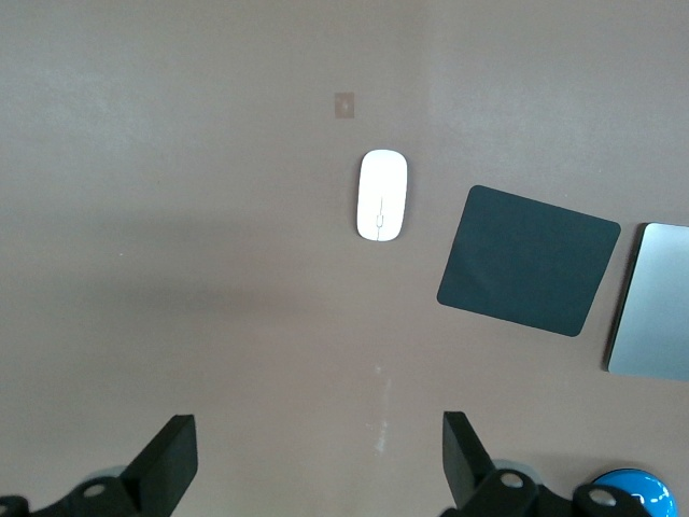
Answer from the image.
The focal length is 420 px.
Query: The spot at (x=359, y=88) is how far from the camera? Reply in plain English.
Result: The spot at (x=359, y=88) has a depth from the camera of 502 mm.
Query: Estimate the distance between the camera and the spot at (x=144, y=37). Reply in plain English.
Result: From the lens, the spot at (x=144, y=37) is about 489 mm away.
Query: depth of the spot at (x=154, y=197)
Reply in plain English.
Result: The distance between the camera and the spot at (x=154, y=197) comes out to 529 mm.
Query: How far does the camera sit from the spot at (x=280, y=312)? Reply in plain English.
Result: The distance from the camera to the spot at (x=280, y=312) is 562 mm.
